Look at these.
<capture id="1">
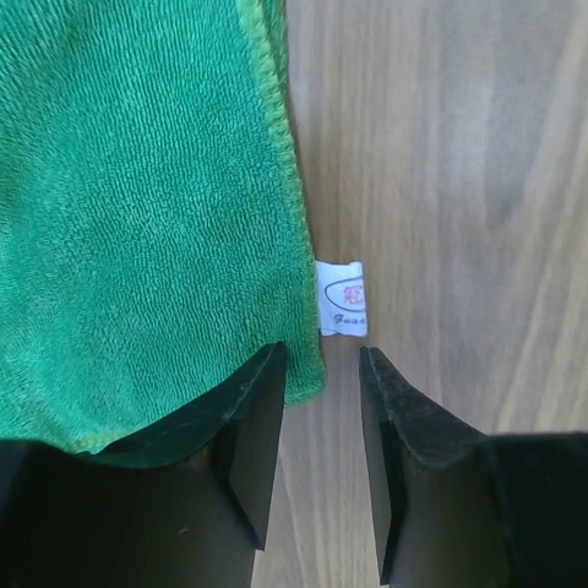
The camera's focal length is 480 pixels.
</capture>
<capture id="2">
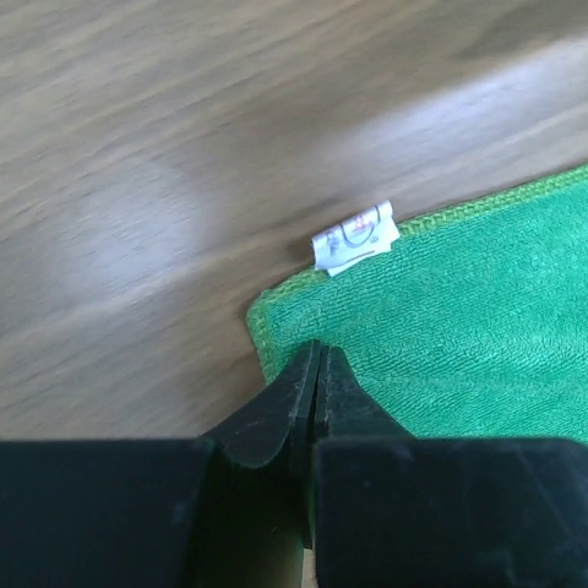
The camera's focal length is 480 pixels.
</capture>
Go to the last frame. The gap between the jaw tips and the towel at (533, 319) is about three inches.
